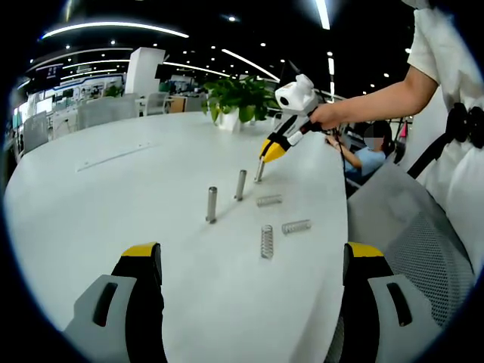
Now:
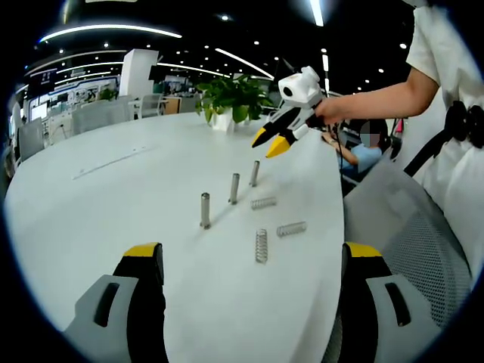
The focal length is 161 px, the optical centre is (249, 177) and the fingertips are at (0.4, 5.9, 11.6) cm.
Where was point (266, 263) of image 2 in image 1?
[271, 260]
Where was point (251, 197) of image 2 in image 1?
[257, 194]
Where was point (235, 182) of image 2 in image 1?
[242, 179]
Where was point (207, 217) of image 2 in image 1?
[213, 211]
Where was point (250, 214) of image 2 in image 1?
[256, 211]
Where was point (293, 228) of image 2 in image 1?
[297, 226]
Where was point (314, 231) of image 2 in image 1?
[319, 230]
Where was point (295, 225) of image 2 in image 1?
[300, 223]
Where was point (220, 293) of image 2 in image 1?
[224, 288]
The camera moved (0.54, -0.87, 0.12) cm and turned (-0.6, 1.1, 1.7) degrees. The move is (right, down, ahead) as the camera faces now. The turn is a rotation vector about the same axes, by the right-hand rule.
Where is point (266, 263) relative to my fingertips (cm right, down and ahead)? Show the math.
Match in image 1: (271, 260)
Lens distortion: too large to triangulate
Depth ≈ 18.8 cm
Right of the camera ≈ 2.2 cm
Down from the camera ≈ 11.4 cm
Offset = (right, down, depth) - fingertips = (2.2, 11.4, 18.8) - (0.4, 5.9, 11.6) = (1.8, 5.5, 7.2) cm
Is that point where the fingertips would close? no
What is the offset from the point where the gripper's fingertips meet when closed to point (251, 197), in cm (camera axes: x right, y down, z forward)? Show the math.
Match in image 1: (257, 194)
Lens distortion: small
Without the rotation = (257, 194) rotated by (0.6, -1.1, -1.7) degrees = (254, 192)
Disparity in y = 192 - 197 = -5 px, too small to triangulate
Depth ≈ 31.7 cm
Right of the camera = (x - centre x) × depth / focal length = (251 - 249) × 31.7 / 161 = 0.4 cm
Down from the camera = (y - centre y) × depth / focal length = (197 - 177) × 31.7 / 161 = 3.9 cm
Offset = (right, down, depth) - fingertips = (0.4, 3.9, 31.7) - (0.4, 5.9, 11.6) = (0.0, -2.0, 20.1) cm
Is that point where the fingertips would close? no
